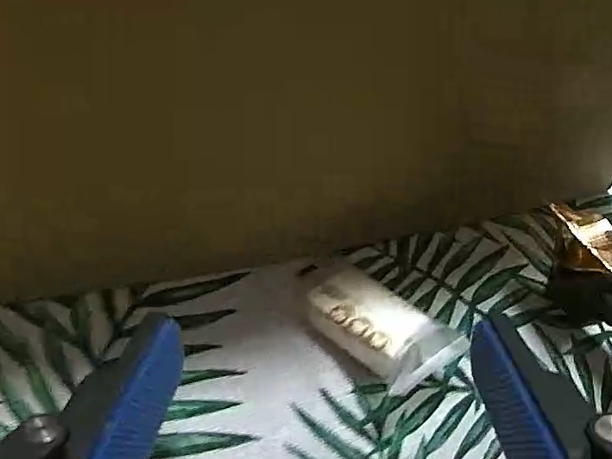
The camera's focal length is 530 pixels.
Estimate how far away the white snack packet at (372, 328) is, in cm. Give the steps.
Real span ≈ 2.5 cm
Edges: (354, 359), (395, 293)
Span in the image = √((395 - 354)² + (359 - 293)²) = 78 px
Depth = focal length · real span / span in the image = 530 · 2.5 / 78 = 17.0 cm
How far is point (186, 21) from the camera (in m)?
0.108
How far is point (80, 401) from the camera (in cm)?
8.2
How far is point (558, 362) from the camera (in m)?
0.176
